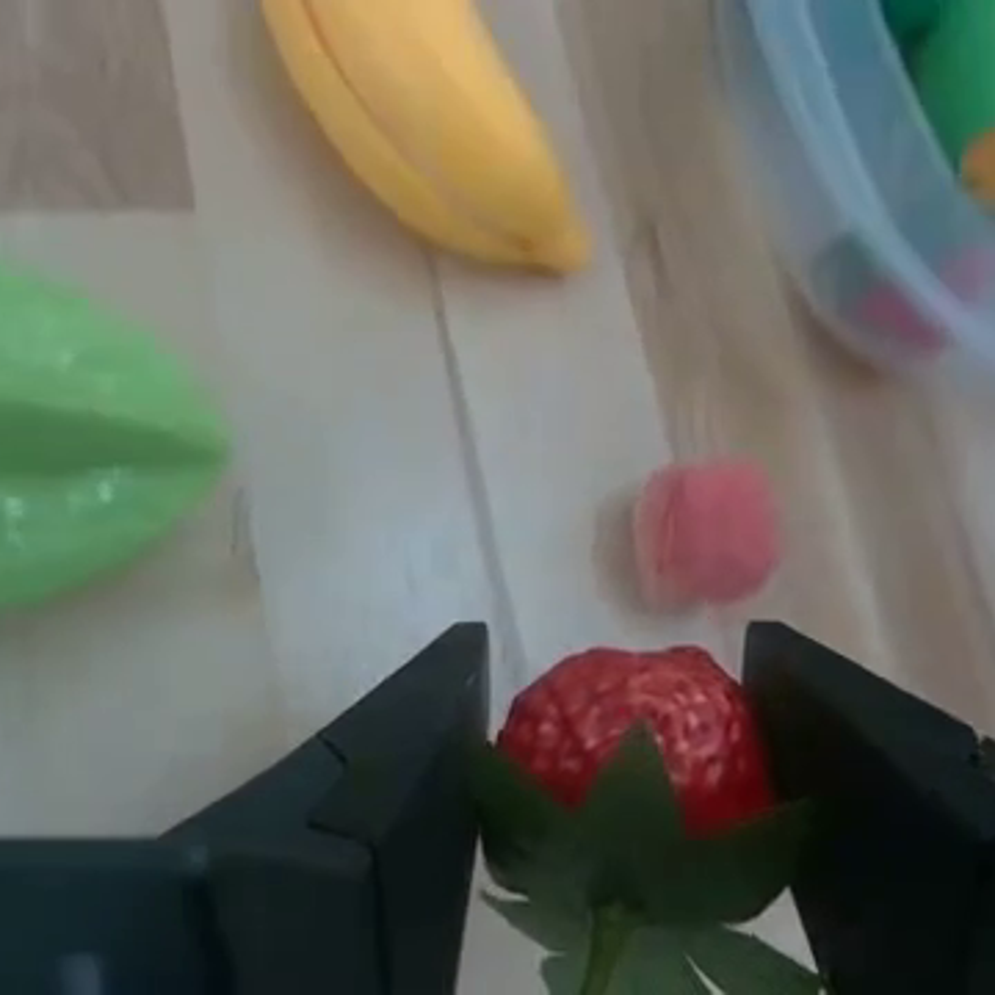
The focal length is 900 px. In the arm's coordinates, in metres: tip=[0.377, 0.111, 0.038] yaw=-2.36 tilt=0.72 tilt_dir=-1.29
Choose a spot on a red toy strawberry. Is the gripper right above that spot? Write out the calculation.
Red toy strawberry: at (631, 725)
Going straight down, the gripper lands at: (622, 656)
Error right in the picture ≈ -0.010 m
Error up in the picture ≈ -0.009 m
Picture right, in the arm's axes = (cos(yaw), sin(yaw)) = (cos(-2.36), sin(-2.36)) = (-0.710, -0.704)
Picture up, in the arm's axes = (-sin(yaw), cos(yaw)) = (0.704, -0.710)
Move = error right * picture right + error up * picture up = -0.010 * (-0.710, -0.704) + (-0.009) * (0.704, -0.710) = (0.001, 0.013) m
Target = tip + move = (0.377, 0.111) + (0.001, 0.013) = (0.378, 0.124) m
Distance to move = sqrt(0.001^2 + 0.013^2) = 0.013 m
Lined up (within 0.02 m)? 0.013 < 0.02, so yes
